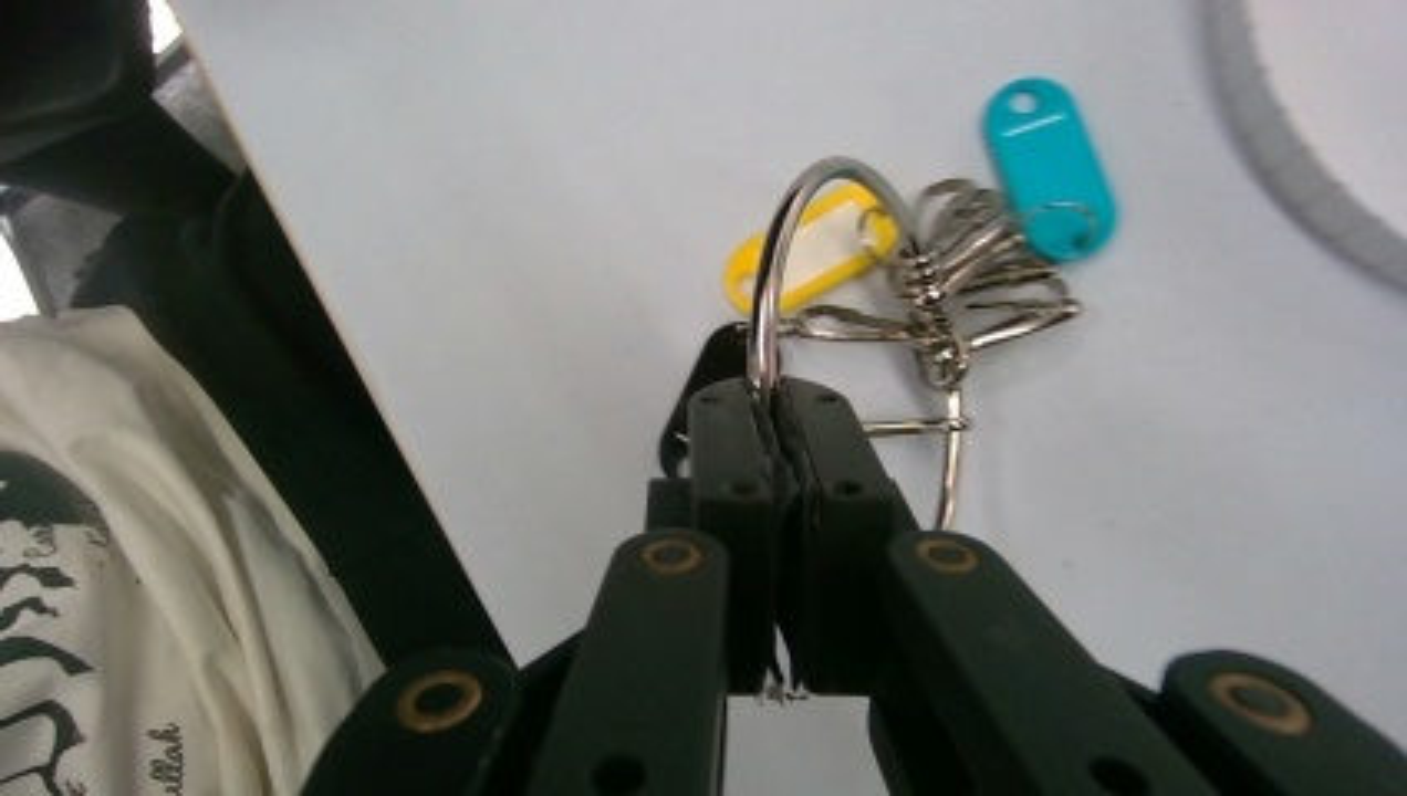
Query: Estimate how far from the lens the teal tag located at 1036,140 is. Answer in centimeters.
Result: The depth is 17.7 centimeters.
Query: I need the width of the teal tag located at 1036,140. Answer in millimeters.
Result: Around 22 millimeters across.
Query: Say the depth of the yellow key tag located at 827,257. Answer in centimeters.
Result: It's about 19.2 centimeters away.
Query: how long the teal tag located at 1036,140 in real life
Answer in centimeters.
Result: Approximately 4.8 centimeters.
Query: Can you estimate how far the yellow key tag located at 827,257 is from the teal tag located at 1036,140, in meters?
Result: Somewhere around 0.058 meters.
